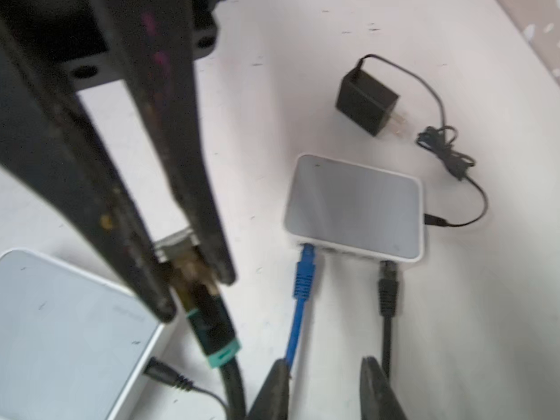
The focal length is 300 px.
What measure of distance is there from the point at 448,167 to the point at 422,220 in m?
0.071

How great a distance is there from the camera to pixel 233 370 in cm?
10.7

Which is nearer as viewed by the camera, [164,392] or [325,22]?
[164,392]

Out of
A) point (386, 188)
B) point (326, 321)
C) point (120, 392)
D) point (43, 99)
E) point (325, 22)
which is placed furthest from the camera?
point (325, 22)

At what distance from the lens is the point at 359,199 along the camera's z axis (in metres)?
0.221

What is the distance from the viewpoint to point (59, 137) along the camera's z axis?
0.210 feet

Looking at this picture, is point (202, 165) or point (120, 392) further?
point (120, 392)

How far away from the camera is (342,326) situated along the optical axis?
0.204 metres

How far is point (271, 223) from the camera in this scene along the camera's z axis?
0.772 ft

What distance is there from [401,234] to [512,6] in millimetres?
454

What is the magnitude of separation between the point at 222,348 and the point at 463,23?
45.7 cm

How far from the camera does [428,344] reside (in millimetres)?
199

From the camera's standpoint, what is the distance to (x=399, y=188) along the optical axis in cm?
22.6

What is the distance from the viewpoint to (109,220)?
71mm

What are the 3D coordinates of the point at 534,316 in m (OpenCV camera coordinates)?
(0.196, 0.077, 0.207)

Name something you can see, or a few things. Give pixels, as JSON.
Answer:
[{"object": "blue cable", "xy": [303, 281]}]

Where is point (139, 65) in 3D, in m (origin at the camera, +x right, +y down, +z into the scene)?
(-0.028, -0.028, 0.066)

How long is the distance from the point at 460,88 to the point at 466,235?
171 millimetres
